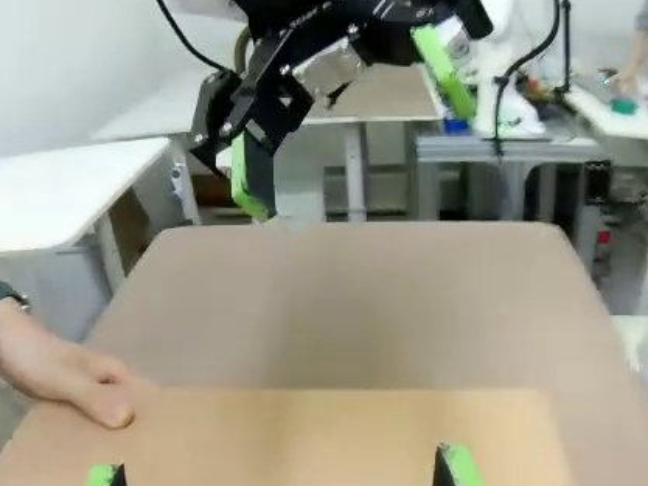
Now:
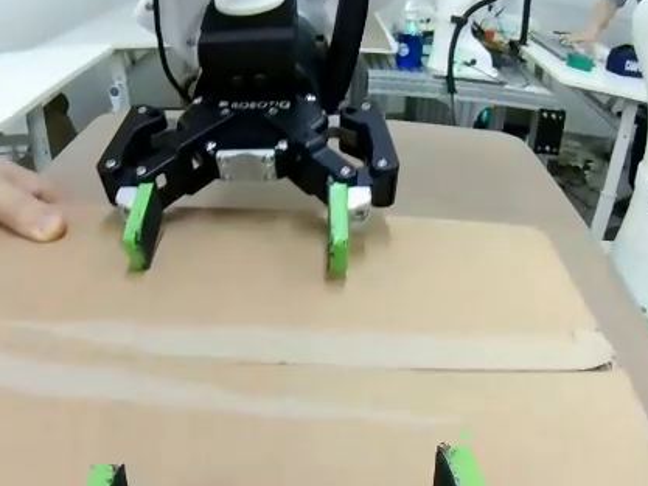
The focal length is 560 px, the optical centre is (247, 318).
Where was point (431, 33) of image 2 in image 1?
[476, 89]
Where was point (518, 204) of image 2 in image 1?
[551, 311]
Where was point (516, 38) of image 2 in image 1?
[560, 84]
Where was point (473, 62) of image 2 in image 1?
[518, 121]
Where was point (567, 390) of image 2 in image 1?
out of view
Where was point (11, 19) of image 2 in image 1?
[69, 102]
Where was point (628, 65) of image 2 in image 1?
out of view
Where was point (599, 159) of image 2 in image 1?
out of view
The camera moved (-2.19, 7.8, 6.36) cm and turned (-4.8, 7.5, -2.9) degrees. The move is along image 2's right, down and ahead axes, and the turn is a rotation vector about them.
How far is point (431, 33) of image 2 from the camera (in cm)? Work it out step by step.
Match in image 1: (476, 89)
Lens distortion: too large to triangulate
Estimated depth ≈ 152.6 cm
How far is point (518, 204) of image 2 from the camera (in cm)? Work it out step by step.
Match in image 1: (551, 311)
Lens distortion: too large to triangulate
Estimated depth ≈ 53.1 cm
